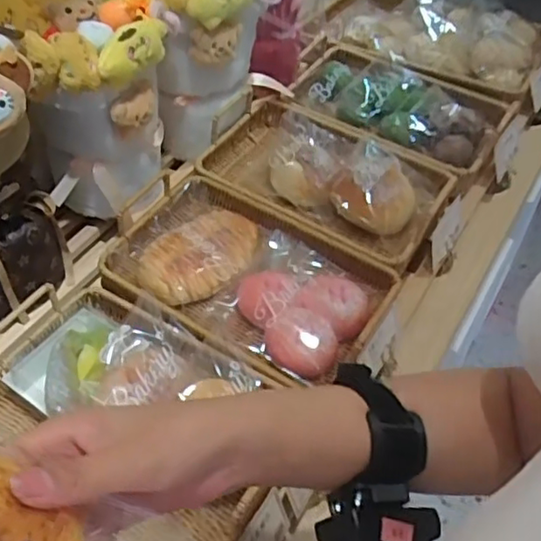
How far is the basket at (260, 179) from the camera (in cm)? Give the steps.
Endpoints: (223, 134), (427, 236)
Real size ≈ 29.8 cm
Size in the image = √((427 - 223)² + (236 - 134)²) = 228 px
Focal length ≈ 630 px
Distance = focal length × real size / size in the image = 630 × 29.8 / 228 = 82.3 cm
